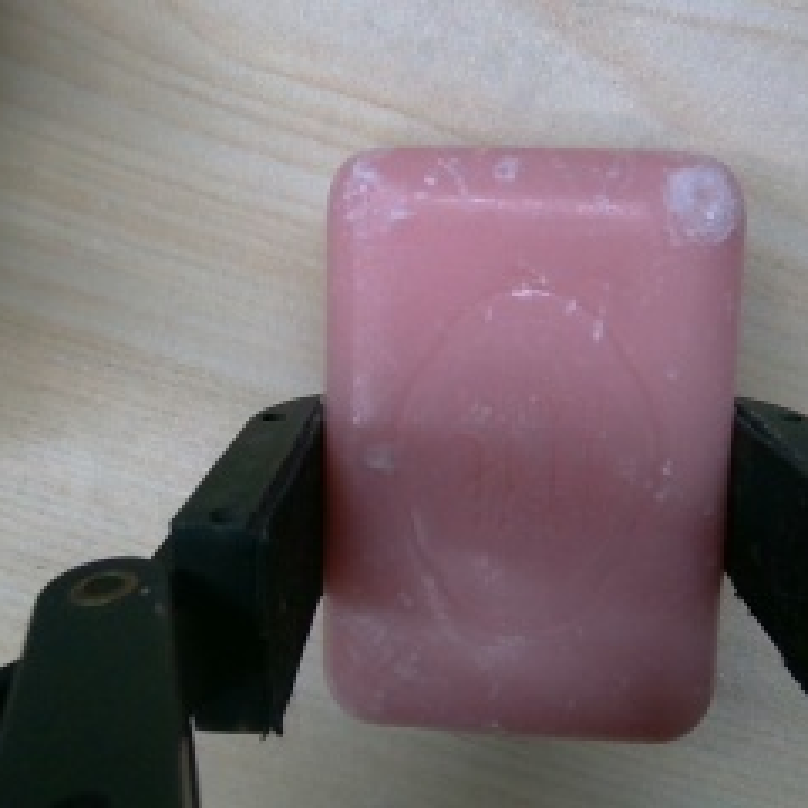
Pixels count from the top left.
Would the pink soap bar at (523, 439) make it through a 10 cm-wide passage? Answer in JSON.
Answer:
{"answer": true}
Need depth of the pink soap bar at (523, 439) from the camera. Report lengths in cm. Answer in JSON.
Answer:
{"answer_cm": 8.0}
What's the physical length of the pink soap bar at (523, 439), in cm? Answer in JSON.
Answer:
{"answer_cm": 6.5}
